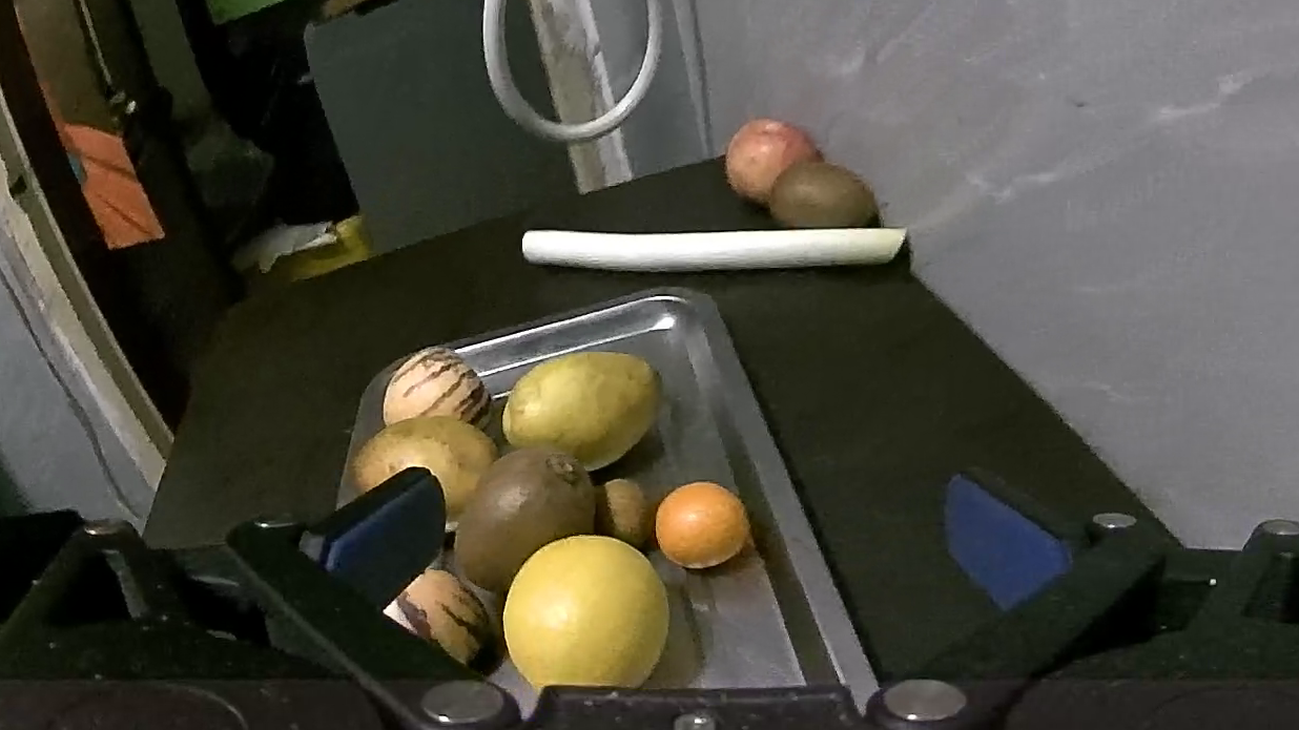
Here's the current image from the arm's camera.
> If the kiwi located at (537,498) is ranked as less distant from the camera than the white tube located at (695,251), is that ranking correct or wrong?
correct
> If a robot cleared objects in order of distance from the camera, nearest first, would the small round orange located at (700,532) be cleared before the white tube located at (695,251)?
yes
